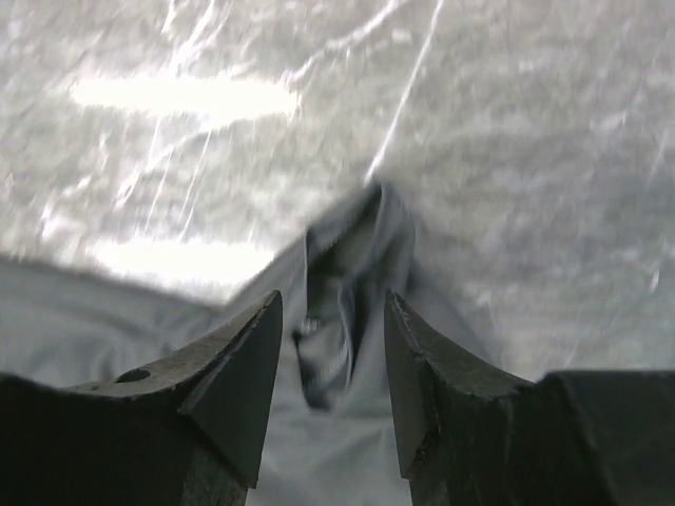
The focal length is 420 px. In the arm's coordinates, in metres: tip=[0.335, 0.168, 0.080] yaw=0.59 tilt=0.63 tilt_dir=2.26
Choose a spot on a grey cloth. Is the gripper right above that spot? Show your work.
Grey cloth: at (71, 329)
Going straight down, the gripper lands at: (346, 257)
Gap right in the image ≈ -0.158 m
Gap up in the image ≈ -0.047 m
Image right, in the arm's axes = (cos(yaw), sin(yaw)) = (cos(0.59), sin(0.59)) = (0.831, 0.556)
Image up, in the arm's axes = (-sin(yaw), cos(yaw)) = (-0.556, 0.831)
Move = gap right × image right + gap up × image up = -0.158 × (0.831, 0.556) + (-0.047) × (-0.556, 0.831) = (-0.105, -0.127) m
New position = tip + move = (0.335, 0.168) + (-0.105, -0.127) = (0.230, 0.041) m
Distance to move = √((-0.105)² + (-0.127)²) = 0.165 m
Lined up (within 0.02 m)? 0.165 ≥ 0.02, so no
